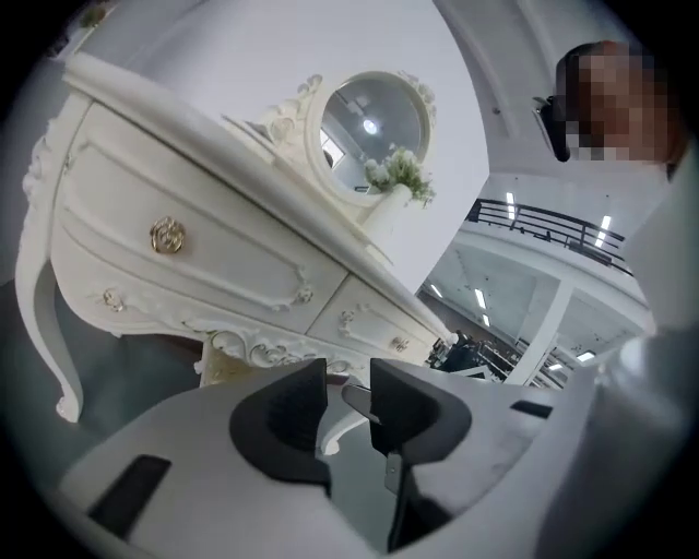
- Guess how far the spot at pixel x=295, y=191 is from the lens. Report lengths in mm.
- 141 mm.
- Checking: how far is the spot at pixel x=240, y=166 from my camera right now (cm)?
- 10.7 cm.
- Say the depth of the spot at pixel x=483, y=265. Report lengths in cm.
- 275.5 cm.
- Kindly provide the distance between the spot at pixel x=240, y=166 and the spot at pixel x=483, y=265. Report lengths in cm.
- 387.2 cm.
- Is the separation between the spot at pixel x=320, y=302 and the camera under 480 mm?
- Yes.
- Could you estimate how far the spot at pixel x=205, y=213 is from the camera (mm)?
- 115 mm.
